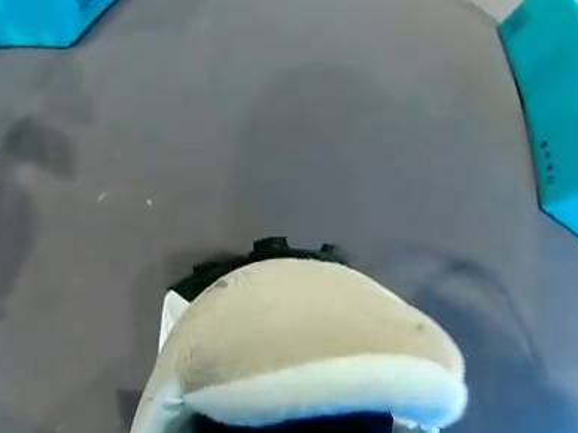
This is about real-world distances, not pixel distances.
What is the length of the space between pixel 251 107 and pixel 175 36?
0.281 feet

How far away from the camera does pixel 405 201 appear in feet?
0.60

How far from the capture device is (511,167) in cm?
22.5

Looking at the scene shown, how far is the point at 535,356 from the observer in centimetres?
17.8

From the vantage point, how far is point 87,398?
11.3 centimetres

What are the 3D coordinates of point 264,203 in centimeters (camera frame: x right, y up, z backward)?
(-1.3, 0.7, -16.3)

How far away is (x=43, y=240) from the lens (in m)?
0.13

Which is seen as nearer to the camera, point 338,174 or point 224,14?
point 338,174

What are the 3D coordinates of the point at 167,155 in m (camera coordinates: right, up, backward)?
(-0.065, 0.034, -0.159)

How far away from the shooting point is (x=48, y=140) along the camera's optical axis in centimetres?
14.5

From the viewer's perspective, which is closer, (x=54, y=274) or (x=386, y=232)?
(x=54, y=274)

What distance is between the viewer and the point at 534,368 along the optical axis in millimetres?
175

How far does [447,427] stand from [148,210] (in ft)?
0.72

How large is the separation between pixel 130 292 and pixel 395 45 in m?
0.27

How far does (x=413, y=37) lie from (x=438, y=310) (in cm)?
23.9

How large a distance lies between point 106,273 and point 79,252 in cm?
2.0

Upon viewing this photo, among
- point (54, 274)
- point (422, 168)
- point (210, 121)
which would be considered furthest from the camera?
point (422, 168)

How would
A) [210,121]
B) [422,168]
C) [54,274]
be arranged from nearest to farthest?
[54,274]
[210,121]
[422,168]

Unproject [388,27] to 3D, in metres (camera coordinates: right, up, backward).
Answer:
(0.087, 0.175, -0.238)

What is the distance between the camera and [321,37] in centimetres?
21.2

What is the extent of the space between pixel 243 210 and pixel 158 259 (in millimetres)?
49

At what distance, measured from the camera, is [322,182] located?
0.17 m
